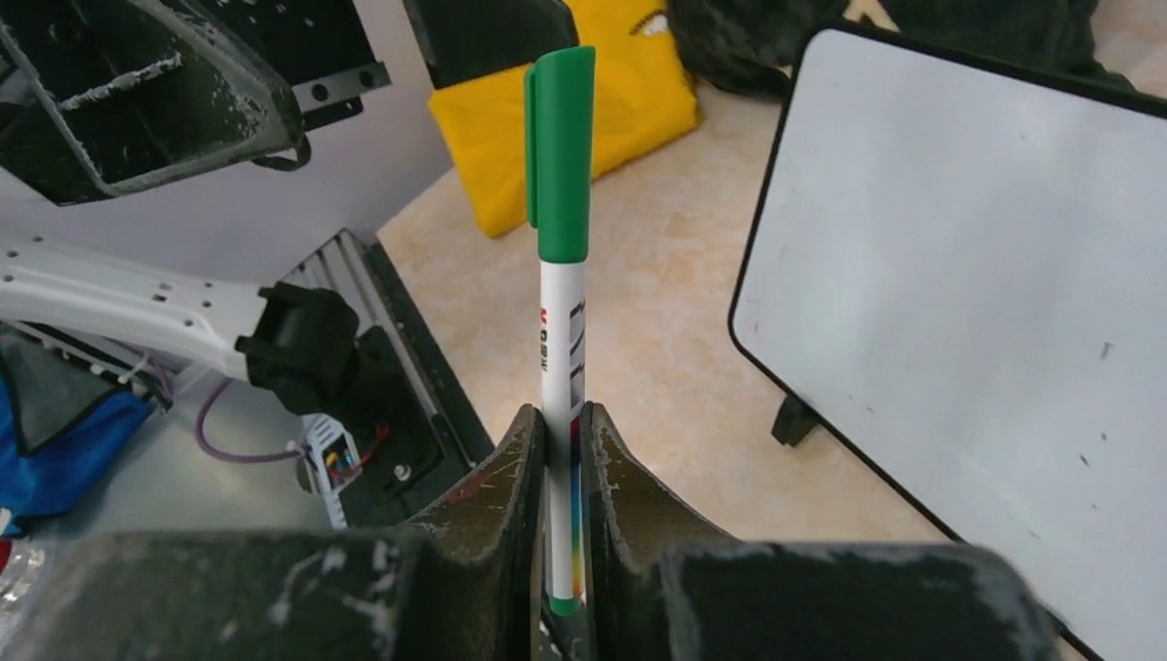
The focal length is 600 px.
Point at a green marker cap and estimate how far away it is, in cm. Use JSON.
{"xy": [560, 75], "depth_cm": 11.1}
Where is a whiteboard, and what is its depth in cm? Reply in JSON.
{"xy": [950, 299], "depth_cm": 27.3}
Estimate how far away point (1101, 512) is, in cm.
23.8
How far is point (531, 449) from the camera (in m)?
0.109
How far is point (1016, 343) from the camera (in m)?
0.252
